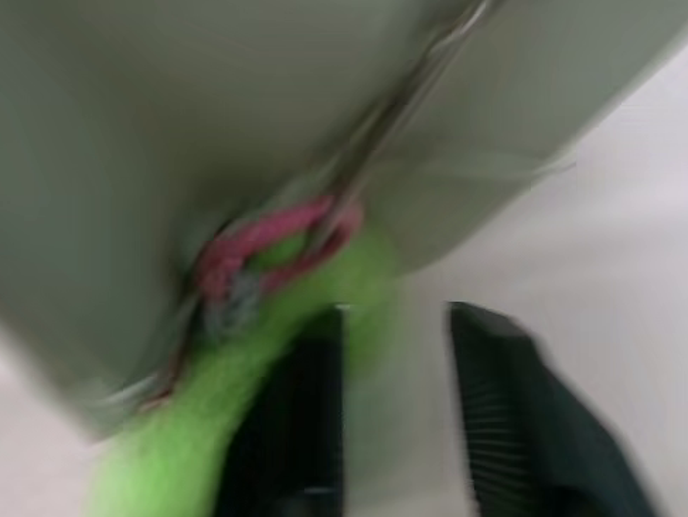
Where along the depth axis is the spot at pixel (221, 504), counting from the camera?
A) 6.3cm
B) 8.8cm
A)
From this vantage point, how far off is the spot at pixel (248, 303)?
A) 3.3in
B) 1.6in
A)
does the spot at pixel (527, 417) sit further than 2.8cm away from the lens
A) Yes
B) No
A)
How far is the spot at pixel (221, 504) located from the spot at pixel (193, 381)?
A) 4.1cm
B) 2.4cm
B)
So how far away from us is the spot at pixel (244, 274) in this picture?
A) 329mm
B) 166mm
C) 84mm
C)
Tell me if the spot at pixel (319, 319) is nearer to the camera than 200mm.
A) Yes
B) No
A)
